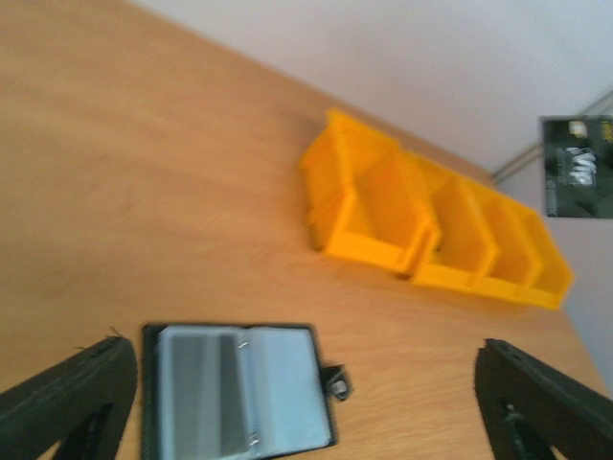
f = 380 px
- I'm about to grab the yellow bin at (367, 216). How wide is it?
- 179 millimetres
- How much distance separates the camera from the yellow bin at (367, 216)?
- 516 millimetres
